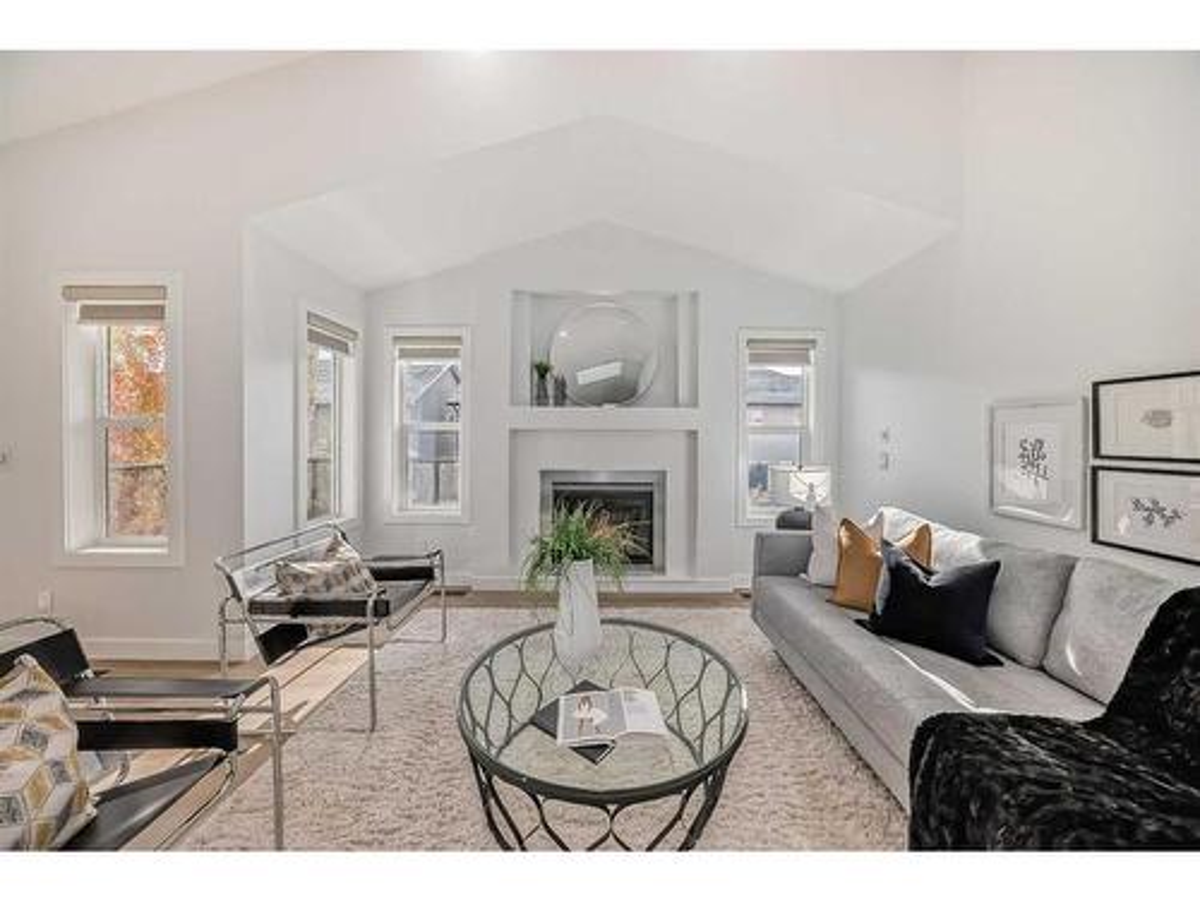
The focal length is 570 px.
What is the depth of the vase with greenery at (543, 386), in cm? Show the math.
Edges: (541, 360), (543, 406)
True size ≈ 37.9 cm
Size in the image = √((543 − 541)² + (406 − 360)²) = 46 px
Depth = focal length × true size / size in the image = 570 × 37.9 / 46 = 469.6 cm
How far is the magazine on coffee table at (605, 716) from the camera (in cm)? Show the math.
Edges: (557, 722), (661, 709)
True size ≈ 30.2 cm
Size in the image = √((661 − 557)² + (722 − 709)²) = 105 px
Depth = focal length × true size / size in the image = 570 × 30.2 / 105 = 163.9 cm
